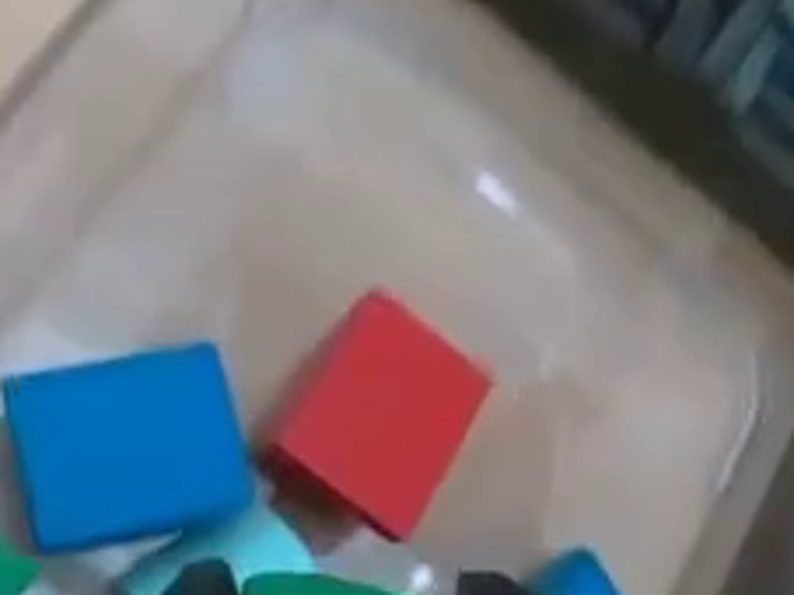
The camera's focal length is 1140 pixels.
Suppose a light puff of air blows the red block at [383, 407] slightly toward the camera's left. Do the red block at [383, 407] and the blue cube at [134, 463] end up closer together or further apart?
closer together

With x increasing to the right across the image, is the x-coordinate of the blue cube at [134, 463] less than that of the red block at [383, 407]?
yes

